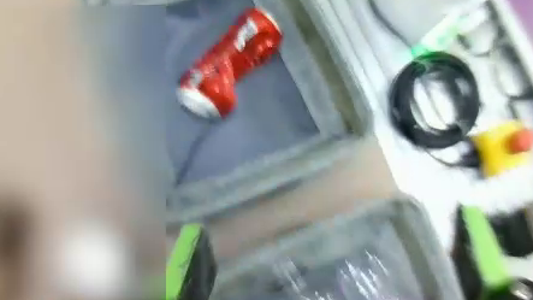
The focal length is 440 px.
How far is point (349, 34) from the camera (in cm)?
65.8
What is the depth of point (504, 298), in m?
0.09
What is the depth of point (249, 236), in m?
0.43
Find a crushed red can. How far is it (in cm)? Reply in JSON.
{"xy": [250, 41], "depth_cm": 43.6}
